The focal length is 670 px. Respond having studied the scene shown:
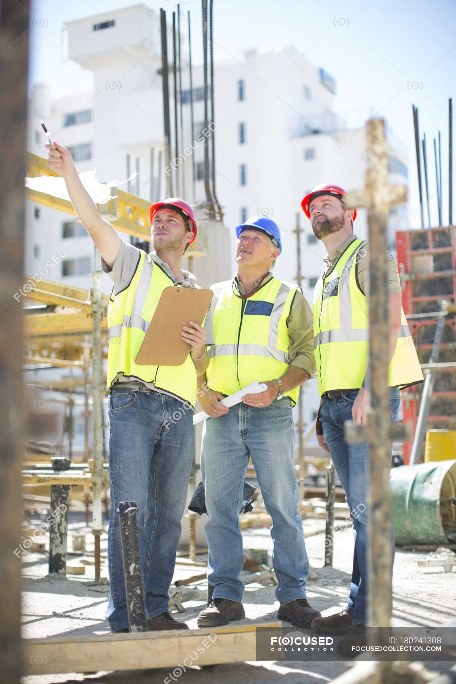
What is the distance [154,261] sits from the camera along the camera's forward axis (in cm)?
380

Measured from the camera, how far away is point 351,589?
11.3 feet

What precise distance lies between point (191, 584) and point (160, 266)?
8.68 ft

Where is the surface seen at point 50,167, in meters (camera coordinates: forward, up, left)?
(3.01, 0.79, 0.80)

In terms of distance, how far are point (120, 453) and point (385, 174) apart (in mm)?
2035

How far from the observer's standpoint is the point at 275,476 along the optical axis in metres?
3.85

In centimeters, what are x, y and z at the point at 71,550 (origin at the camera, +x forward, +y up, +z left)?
(703, -220, 165)

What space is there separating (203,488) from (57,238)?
3869 cm

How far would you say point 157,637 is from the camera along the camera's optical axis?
102 inches

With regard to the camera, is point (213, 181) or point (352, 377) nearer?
point (352, 377)

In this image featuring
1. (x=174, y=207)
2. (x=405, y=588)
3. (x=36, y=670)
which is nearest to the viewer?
(x=36, y=670)

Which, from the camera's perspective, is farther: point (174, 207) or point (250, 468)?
point (250, 468)

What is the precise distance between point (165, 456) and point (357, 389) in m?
1.10

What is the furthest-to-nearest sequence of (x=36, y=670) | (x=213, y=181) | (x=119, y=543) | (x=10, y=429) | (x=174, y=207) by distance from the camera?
1. (x=213, y=181)
2. (x=174, y=207)
3. (x=119, y=543)
4. (x=36, y=670)
5. (x=10, y=429)

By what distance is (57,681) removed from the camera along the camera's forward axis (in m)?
2.83

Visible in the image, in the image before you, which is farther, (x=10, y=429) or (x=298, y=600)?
(x=298, y=600)

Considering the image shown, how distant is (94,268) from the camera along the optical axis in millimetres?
6152

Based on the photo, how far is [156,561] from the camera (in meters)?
3.53

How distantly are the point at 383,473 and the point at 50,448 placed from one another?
13.0m

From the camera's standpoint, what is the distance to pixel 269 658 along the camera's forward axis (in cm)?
284

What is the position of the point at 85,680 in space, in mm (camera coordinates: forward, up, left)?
(2812, -1424, 601)

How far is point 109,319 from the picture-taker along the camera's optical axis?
369cm

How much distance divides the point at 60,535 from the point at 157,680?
273 centimetres
